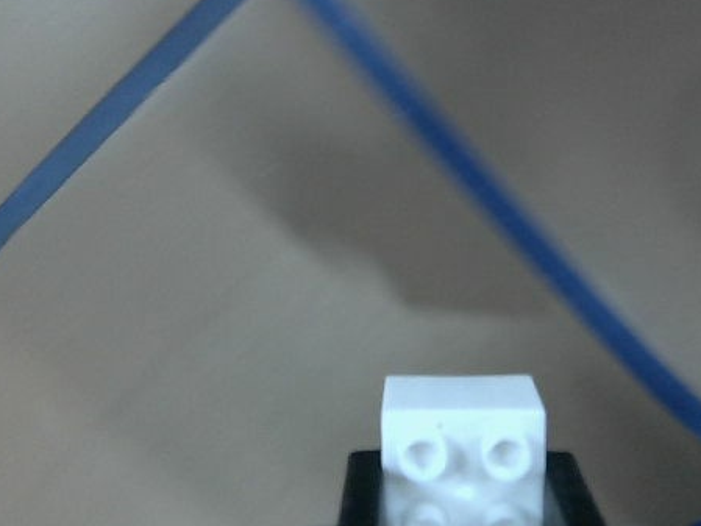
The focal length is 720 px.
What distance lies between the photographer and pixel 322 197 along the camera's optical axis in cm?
23.7

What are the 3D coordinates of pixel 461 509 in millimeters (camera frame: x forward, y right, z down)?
(147, 22, 50)

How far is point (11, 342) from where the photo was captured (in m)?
0.260

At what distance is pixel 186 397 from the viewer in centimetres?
25.6

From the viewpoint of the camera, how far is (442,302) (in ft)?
0.784

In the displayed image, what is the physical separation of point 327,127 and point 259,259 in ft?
0.162

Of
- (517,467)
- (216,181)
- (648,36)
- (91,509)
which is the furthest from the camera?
(91,509)

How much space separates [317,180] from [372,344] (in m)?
0.058

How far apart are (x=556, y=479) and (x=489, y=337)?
0.324 feet

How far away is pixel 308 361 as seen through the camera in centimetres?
24.9

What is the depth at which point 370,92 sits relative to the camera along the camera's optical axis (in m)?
0.228

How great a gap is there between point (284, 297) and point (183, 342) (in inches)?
1.52

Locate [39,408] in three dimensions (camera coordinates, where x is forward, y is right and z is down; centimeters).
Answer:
(26.3, -10.7, 5.0)

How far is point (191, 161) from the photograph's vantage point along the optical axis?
240 mm

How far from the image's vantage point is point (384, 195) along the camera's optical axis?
0.769ft

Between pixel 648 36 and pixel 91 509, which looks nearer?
pixel 648 36

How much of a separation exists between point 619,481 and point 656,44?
14.5 centimetres

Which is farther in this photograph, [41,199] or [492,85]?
[41,199]

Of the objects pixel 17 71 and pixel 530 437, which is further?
pixel 17 71

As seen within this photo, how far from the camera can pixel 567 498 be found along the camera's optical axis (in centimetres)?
13.4

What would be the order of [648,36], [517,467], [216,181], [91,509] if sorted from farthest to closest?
[91,509]
[216,181]
[648,36]
[517,467]

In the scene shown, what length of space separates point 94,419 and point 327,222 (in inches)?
4.23

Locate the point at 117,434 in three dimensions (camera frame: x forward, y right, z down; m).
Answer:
(0.262, -0.080, 0.059)
